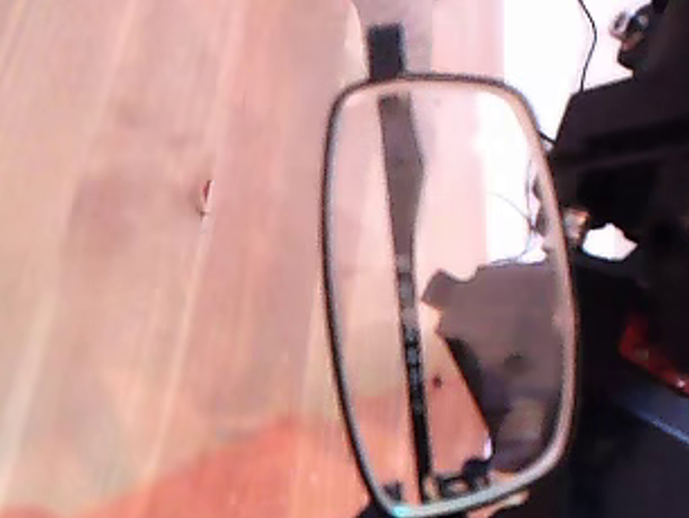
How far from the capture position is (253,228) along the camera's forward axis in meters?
0.391

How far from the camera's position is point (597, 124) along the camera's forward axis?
0.556 feet

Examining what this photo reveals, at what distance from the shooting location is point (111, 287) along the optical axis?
13.89 inches

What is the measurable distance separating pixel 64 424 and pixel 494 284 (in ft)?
0.774

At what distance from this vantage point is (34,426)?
31.6 centimetres

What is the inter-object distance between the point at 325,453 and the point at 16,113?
165 mm

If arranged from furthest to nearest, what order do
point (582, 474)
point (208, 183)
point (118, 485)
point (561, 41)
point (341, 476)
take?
point (561, 41), point (208, 183), point (341, 476), point (118, 485), point (582, 474)

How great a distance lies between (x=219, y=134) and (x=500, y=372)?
307 mm

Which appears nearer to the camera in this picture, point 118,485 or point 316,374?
point 118,485

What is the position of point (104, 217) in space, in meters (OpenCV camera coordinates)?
(-0.085, -0.015, 0.366)

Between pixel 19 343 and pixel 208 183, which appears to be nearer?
pixel 19 343

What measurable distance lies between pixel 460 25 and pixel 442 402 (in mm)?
423

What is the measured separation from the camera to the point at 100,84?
39.6 centimetres

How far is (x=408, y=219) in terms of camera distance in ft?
0.360

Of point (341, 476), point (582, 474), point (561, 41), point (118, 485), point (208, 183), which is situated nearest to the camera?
point (582, 474)

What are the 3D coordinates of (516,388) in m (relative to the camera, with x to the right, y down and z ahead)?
(0.020, 0.015, 0.116)

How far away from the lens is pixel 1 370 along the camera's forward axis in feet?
1.056

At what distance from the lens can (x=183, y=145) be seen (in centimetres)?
39.8

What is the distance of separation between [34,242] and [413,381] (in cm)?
26.5

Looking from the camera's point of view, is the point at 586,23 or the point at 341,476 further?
the point at 586,23

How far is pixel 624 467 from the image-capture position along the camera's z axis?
15.8 cm

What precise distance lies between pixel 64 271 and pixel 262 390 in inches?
3.09

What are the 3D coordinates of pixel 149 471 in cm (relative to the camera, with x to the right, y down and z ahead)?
(-6.2, 6.8, 32.4)
